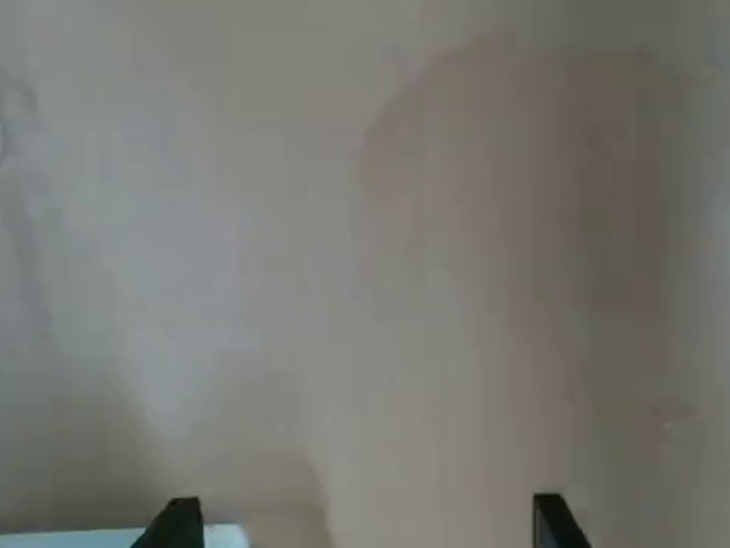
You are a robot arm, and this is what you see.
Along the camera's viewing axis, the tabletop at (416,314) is forty-one centimetres out.
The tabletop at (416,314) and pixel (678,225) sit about nineteen centimetres from each other.
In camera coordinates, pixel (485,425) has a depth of forty-two centimetres.
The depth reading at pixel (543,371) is forty centimetres.
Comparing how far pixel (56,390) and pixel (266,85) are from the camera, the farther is pixel (56,390).
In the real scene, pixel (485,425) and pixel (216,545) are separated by twenty-three centimetres, point to point.
